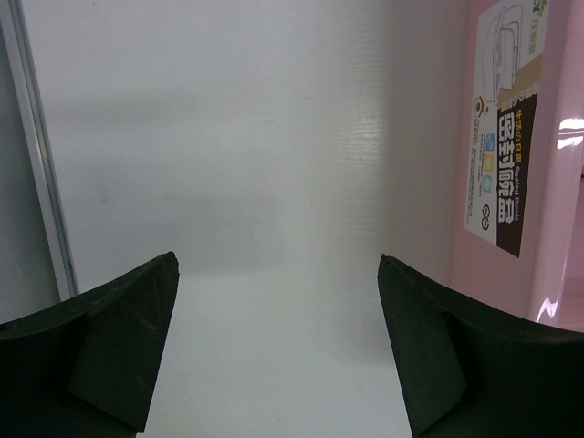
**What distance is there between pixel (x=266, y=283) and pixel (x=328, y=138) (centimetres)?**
13.6 centimetres

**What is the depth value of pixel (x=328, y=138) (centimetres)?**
29.0 centimetres

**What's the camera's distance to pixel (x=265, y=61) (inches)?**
10.9 inches

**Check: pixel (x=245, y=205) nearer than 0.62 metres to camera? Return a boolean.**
true

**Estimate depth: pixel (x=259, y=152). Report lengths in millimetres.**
292 millimetres

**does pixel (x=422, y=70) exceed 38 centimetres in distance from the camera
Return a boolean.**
false

